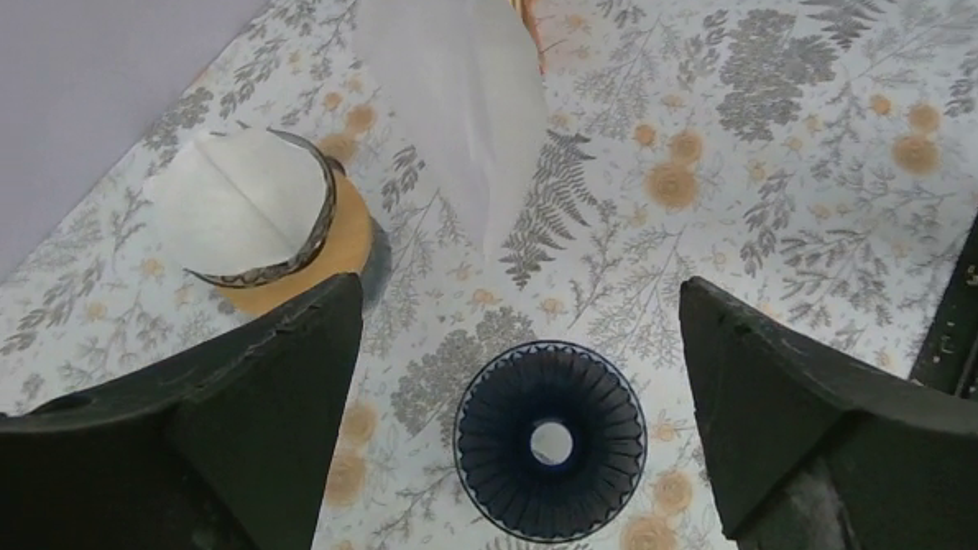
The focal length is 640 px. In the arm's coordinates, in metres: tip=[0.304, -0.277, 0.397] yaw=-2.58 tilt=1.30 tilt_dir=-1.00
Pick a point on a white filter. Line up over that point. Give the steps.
White filter: pixel (239, 197)
Going straight down, the gripper lands at: (544, 423)
Error right in the picture ≈ -0.209 m
Error up in the picture ≈ 0.145 m
Picture right, in the arm's axes = (cos(yaw), sin(yaw)) = (cos(-2.58), sin(-2.58)) = (-0.846, -0.533)
Picture up, in the arm's axes = (-sin(yaw), cos(yaw)) = (0.533, -0.846)
Move = error right × picture right + error up × picture up = -0.209 × (-0.846, -0.533) + 0.145 × (0.533, -0.846) = (0.254, -0.011) m
Goal = tip + move = (0.304, -0.277) + (0.254, -0.011) = (0.558, -0.288) m
Length of the move = √(0.254² + (-0.011)²) = 0.254 m
Already lined up (within 0.02 m)? 0.254 ≥ 0.02, so no
